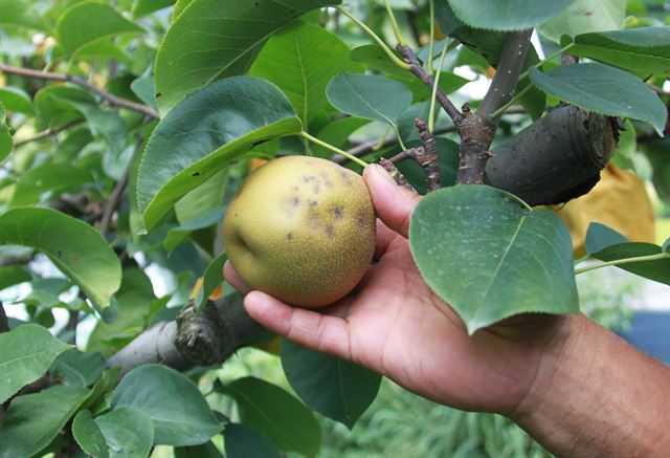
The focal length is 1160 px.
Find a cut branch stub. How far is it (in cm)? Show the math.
Location: (554, 156)
Opposite edges: (491, 184), (616, 129)
Size in pixels = √((616 − 491)² + (184 − 129)²) = 137 px
Actual size ≈ 8.5 cm
Distance = focal length × actual size / size in pixels = 1160 × 8.5 / 137 = 72.0 cm
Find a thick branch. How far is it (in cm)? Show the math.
Location: (195, 337)
Opposite edges: (107, 363), (253, 321)
Size in pixels = √((253 − 107)² + (363 − 321)²) = 152 px
Actual size ≈ 10.4 cm
Distance = focal length × actual size / size in pixels = 1160 × 10.4 / 152 = 79.4 cm
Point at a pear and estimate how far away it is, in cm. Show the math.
Location: (300, 231)
Opposite edges: (224, 219), (374, 241)
Size in pixels = √((374 − 224)² + (241 − 219)²) = 152 px
Actual size ≈ 8.5 cm
Distance = focal length × actual size / size in pixels = 1160 × 8.5 / 152 = 64.9 cm
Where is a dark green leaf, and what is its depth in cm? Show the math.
Location: (491, 255)
Opposite edges: (411, 217), (577, 299)
Size in pixels = √((577 − 411)² + (299 − 217)²) = 185 px
Actual size ≈ 9.1 cm
Distance = focal length × actual size / size in pixels = 1160 × 9.1 / 185 = 57.1 cm
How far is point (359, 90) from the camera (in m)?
0.731
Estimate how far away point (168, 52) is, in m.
0.662
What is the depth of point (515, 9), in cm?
58.8
